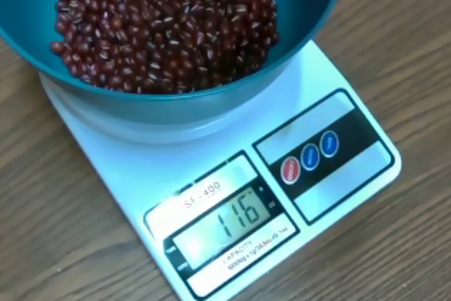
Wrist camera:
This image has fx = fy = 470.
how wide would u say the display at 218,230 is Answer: 22 mm.
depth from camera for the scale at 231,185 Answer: 257 mm.
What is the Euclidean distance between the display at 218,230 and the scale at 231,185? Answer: 26 mm.
